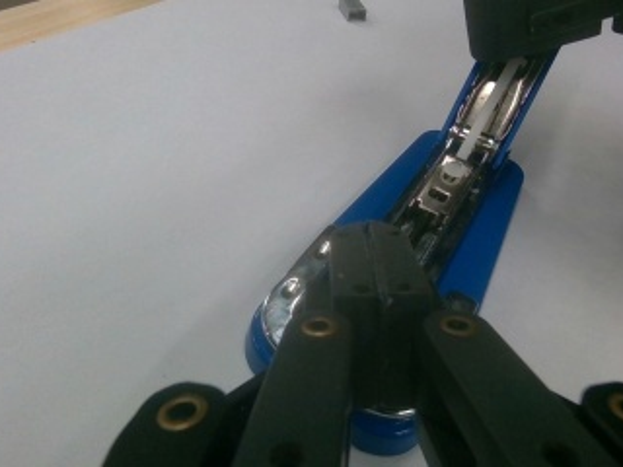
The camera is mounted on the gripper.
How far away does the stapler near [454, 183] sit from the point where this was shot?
I'd estimate 0.133 metres.
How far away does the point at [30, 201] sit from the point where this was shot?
I'd estimate 0.160 metres.
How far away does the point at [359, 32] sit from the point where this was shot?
I'd estimate 0.279 metres.
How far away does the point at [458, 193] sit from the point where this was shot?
I'd estimate 0.131 metres.
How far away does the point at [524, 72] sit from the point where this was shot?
I'd estimate 0.152 metres.
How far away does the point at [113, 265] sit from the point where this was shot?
I'd estimate 0.144 metres.
